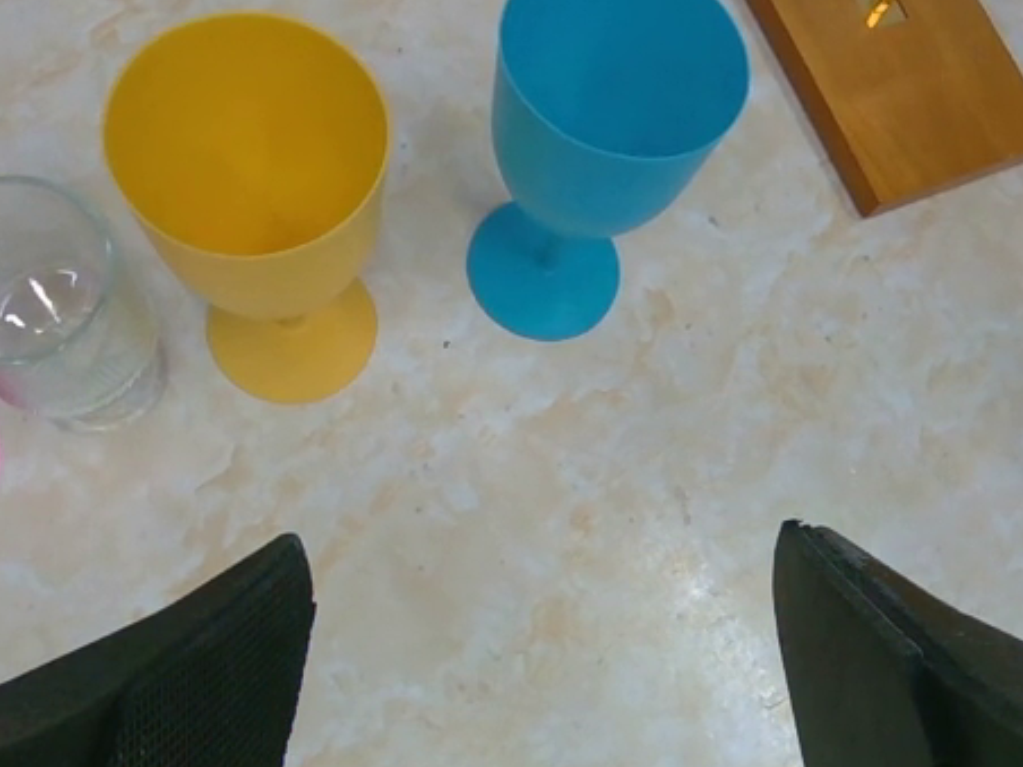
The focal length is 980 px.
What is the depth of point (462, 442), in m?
0.45
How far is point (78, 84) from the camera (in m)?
0.46
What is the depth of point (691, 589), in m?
0.45
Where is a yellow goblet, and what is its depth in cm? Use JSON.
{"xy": [247, 136], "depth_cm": 34.0}
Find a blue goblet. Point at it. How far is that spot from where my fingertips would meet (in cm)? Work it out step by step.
Where the fingertips would meet: pixel (554, 553), depth ≈ 14.9 cm
Blue goblet: pixel (621, 87), depth ≈ 38.3 cm
Forward = object depth − fingertip depth = 38.3 − 14.9 = 23.4 cm
Right of the fingertips ≈ 2.6 cm
Down from the fingertips ≈ -15.2 cm
Total distance = √(forward² + right² + down²) = √(23.4² + 2.6² + (-15.2)²) = 28.0 cm
